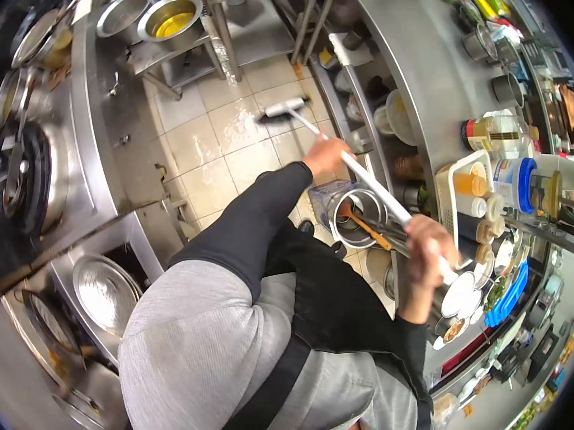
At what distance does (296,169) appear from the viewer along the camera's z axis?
0.446 m

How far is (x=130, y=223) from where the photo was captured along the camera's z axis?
0.559m

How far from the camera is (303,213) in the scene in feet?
4.588

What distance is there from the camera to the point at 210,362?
108 mm

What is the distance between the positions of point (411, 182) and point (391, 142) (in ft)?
1.031

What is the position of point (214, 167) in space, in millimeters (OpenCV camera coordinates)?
(-445, -295, 1301)

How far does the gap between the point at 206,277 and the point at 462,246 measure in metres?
0.649

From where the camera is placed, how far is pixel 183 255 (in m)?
0.202

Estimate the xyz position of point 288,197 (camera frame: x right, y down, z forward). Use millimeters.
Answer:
(3, -32, 405)

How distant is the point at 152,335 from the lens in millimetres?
108

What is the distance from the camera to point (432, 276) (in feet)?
0.773

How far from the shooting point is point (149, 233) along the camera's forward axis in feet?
1.976

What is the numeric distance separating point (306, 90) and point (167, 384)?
1.469 metres

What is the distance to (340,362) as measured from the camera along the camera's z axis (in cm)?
18.0

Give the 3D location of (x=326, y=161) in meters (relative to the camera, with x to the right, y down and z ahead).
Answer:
(0.094, -0.124, 0.501)
